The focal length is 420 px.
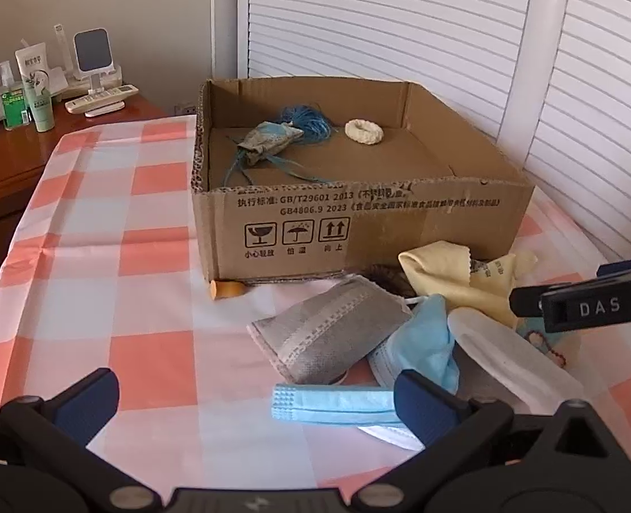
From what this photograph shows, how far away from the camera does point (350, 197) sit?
269 mm

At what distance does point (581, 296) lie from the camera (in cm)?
17.6

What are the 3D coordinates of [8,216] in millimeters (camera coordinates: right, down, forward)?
(-455, -65, 514)

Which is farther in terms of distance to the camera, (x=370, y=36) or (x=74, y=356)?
(x=370, y=36)

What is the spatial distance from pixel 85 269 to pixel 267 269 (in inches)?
5.63

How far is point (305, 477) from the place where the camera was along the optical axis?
200mm

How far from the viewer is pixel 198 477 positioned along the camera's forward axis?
0.19 m

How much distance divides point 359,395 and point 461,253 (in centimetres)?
15.0

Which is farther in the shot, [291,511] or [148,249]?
[148,249]

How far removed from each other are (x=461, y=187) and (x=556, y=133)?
314mm

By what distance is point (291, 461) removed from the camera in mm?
206

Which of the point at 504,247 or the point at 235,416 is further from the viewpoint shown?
the point at 504,247

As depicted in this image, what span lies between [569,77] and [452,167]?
22.5 centimetres

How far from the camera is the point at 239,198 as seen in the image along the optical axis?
250 millimetres

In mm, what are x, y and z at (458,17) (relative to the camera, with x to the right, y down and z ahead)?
(230, -363, 553)

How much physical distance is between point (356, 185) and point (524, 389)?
156 millimetres

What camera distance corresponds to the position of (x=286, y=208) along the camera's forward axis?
264 mm

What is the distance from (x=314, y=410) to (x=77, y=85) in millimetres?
824

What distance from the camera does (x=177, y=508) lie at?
5.3 centimetres

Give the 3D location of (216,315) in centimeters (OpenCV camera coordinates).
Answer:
(-6.6, 3.9, 27.9)

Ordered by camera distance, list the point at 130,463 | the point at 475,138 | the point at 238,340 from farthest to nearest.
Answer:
the point at 475,138 > the point at 238,340 > the point at 130,463

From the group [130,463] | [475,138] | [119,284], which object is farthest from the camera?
[475,138]

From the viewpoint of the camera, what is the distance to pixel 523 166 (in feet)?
1.77
